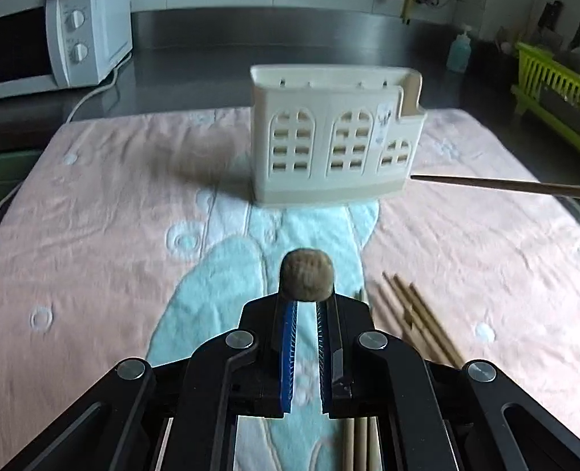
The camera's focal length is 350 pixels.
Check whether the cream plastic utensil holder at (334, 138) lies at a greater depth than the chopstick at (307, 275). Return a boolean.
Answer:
true
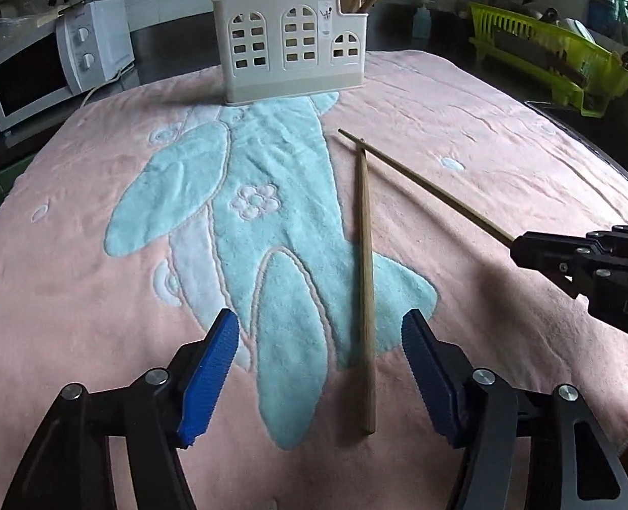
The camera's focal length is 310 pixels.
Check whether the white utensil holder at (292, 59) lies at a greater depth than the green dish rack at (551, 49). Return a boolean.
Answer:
false
